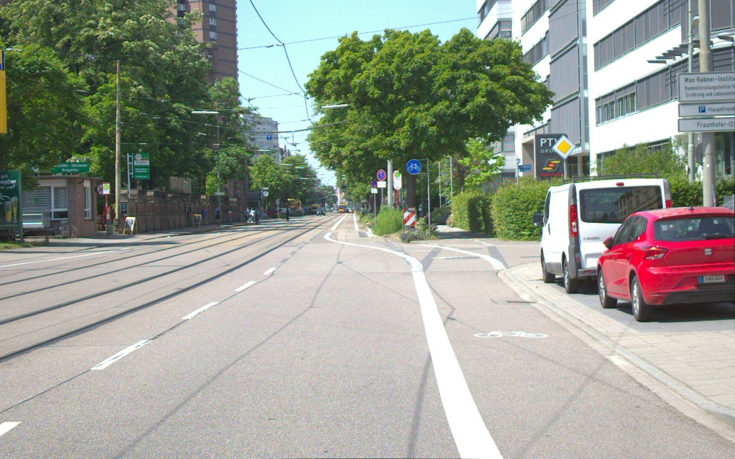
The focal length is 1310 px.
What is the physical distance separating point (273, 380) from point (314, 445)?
3.21 metres

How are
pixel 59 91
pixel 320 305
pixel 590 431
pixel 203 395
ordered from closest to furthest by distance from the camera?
pixel 590 431 < pixel 203 395 < pixel 320 305 < pixel 59 91

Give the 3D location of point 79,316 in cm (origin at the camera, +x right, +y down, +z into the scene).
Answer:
(-416, 133, 1910)

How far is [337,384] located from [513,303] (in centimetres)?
1040

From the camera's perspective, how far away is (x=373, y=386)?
11357 mm

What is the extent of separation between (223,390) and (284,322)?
6865 mm

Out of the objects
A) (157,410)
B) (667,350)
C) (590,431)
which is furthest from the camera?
(667,350)

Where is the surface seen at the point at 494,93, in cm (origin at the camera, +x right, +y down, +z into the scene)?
(526, -530, 5316)

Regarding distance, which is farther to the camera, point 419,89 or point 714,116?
point 419,89

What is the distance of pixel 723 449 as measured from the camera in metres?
8.45

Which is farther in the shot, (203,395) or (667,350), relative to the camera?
(667,350)

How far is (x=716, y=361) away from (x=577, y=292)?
1069cm

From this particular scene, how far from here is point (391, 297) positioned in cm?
2251

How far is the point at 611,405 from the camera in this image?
10.4m

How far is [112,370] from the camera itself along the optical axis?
12377mm

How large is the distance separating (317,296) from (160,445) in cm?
1430

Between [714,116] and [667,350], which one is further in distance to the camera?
[714,116]

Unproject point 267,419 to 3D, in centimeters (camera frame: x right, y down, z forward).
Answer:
(-71, 142, 959)

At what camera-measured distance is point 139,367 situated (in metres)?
12.5

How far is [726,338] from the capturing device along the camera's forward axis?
1452 cm

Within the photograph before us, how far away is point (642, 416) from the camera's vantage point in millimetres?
9836

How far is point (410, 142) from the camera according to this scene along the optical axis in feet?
176

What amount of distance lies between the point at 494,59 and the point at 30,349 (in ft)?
138
